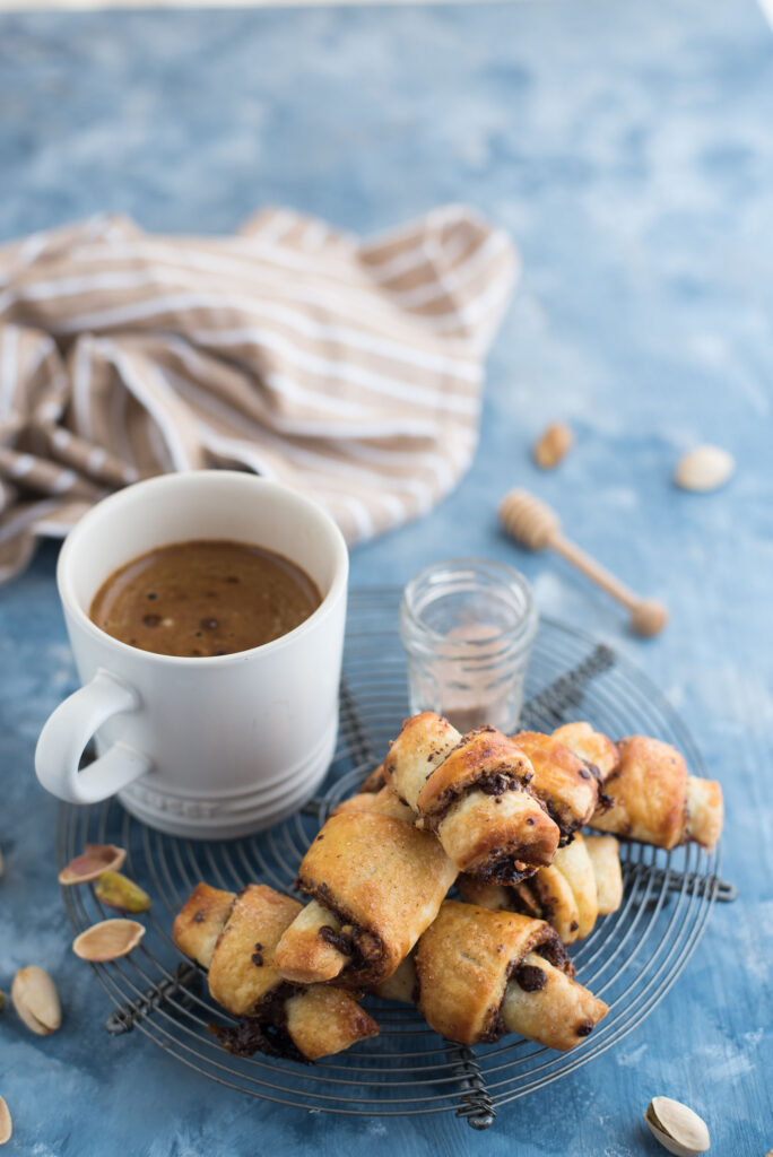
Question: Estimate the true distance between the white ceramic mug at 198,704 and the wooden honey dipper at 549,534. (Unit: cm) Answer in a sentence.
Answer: As the crow flies, the white ceramic mug at 198,704 to the wooden honey dipper at 549,534 is 21.7 cm.

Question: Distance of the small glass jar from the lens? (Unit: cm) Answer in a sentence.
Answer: The z-distance from the camera to the small glass jar is 52.4 cm.

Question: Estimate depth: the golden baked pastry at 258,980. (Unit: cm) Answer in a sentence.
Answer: From the viewpoint of this photo, the golden baked pastry at 258,980 is 44.5 cm away.

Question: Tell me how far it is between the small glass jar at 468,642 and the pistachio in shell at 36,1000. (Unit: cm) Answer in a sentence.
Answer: The Euclidean distance from the small glass jar at 468,642 to the pistachio in shell at 36,1000 measures 17.1 cm.

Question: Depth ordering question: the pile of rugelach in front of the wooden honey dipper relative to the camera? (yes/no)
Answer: yes

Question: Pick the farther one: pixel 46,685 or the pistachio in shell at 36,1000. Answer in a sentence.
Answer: Seen from the camera, of pixel 46,685 and the pistachio in shell at 36,1000 the further one is pixel 46,685.

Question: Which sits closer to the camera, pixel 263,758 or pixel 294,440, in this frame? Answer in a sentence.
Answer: Looking at pixel 263,758 and pixel 294,440, the camera sits closer to pixel 263,758.

